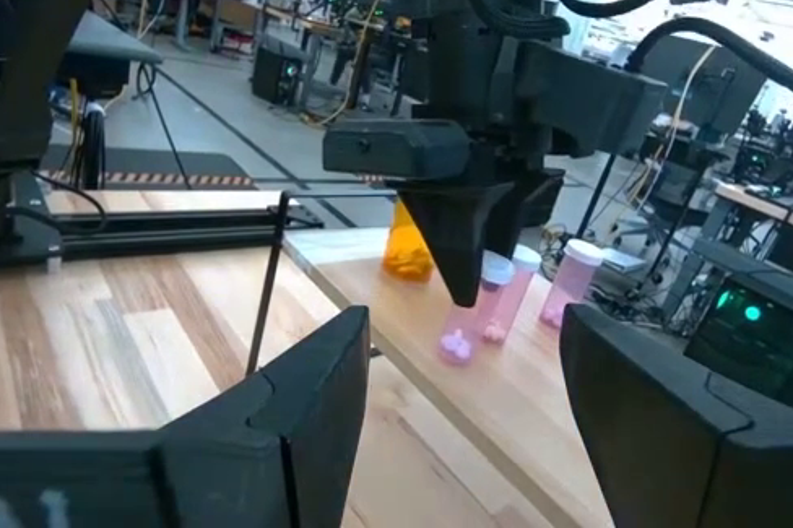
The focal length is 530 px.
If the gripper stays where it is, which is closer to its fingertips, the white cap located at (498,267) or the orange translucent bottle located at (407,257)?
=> the white cap
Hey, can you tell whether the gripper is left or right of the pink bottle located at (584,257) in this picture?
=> left
